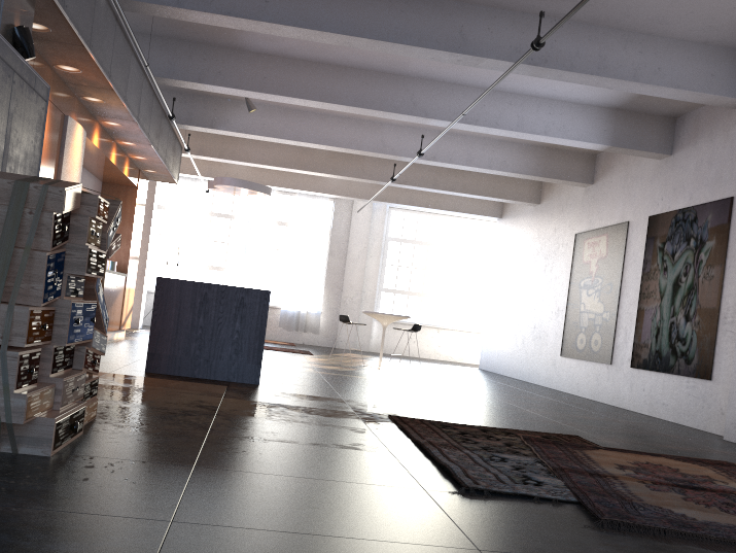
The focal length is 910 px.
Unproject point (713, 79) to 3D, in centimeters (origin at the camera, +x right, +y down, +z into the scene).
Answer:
(349, -198, 928)

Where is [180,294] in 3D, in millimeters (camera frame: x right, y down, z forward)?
(-1875, 177, 9136)

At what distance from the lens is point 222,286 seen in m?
9.19

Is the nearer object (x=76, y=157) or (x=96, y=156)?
(x=76, y=157)

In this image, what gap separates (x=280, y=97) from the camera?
11.7 m

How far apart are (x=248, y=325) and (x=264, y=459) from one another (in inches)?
182

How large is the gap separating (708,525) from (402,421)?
332 centimetres

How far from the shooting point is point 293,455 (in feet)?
16.1

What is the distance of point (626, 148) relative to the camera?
1219 centimetres

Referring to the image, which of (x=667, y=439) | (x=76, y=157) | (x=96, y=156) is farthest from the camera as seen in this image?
(x=96, y=156)

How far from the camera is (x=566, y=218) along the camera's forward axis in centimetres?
1625

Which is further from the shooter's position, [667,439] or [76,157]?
[76,157]

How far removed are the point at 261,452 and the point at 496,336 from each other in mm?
15375

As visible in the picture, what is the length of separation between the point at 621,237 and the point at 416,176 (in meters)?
5.20

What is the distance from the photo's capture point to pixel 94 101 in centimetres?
969

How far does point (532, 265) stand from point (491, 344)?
2.92 m

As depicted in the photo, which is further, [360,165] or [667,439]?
[360,165]

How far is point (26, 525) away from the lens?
2860 millimetres

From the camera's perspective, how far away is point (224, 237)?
22920 millimetres

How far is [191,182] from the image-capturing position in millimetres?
22736

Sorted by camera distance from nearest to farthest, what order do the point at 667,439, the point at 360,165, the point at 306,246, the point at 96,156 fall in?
the point at 667,439 → the point at 96,156 → the point at 360,165 → the point at 306,246

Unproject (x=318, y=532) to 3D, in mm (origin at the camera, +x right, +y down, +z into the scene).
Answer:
(-177, 918, 3228)

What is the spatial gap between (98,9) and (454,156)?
796 centimetres
